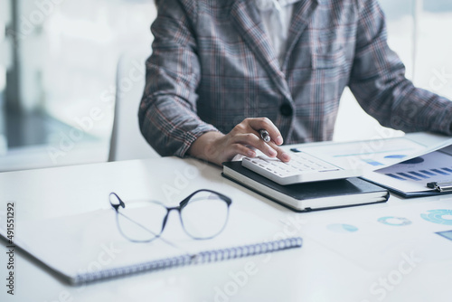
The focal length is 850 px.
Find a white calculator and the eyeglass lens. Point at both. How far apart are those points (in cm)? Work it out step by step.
White calculator: at (297, 169), depth: about 115.1 cm
Eyeglass lens: at (204, 215), depth: about 103.0 cm
Offset in the image plane: about 13.5 cm
Depth offset = 115.1 - 103.0 = 12.1 cm
Total distance = sqrt(offset in the image plane^2 + depth offset^2) = sqrt(13.5^2 + 12.1^2) = 18.1 cm
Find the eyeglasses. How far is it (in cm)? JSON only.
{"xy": [155, 216], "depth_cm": 102.1}
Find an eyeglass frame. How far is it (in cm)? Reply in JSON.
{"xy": [168, 212], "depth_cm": 99.1}
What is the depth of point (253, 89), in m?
1.602
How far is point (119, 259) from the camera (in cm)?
90.1
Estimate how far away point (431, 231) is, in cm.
101.5
